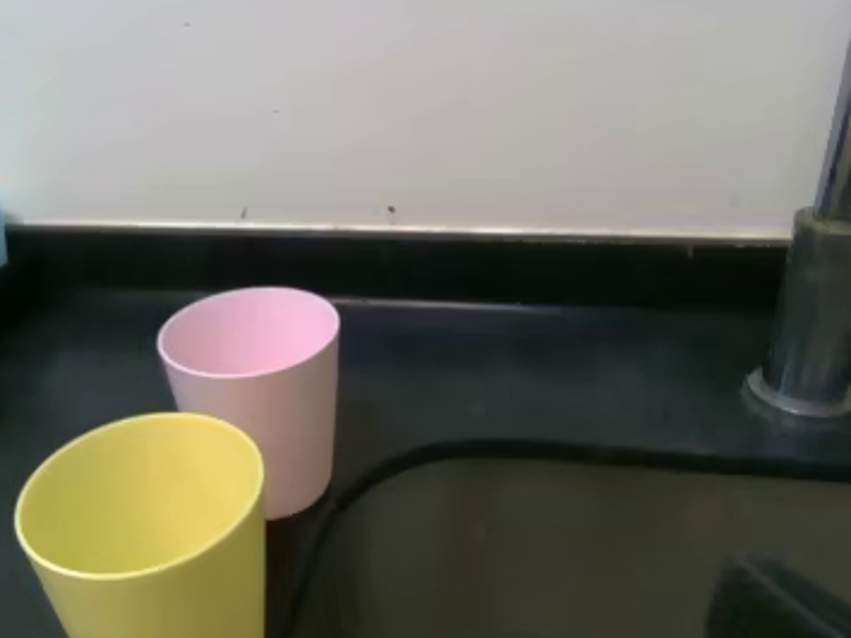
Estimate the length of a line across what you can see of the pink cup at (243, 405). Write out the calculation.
True size ≈ 6.5 cm
Edge pixels: (176, 405), (336, 405)
Size in the image = 336 - 176 = 160 px
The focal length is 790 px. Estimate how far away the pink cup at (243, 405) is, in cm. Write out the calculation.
Distance = focal length × true size / size in the image = 790 × 6.5 / 160 = 32.1 cm
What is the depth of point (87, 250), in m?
0.543
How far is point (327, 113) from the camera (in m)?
0.481
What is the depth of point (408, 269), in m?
0.496
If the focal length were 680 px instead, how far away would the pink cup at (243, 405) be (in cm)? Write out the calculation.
Distance = focal length × true size / size in the image = 680 × 6.5 / 160 = 27.6 cm
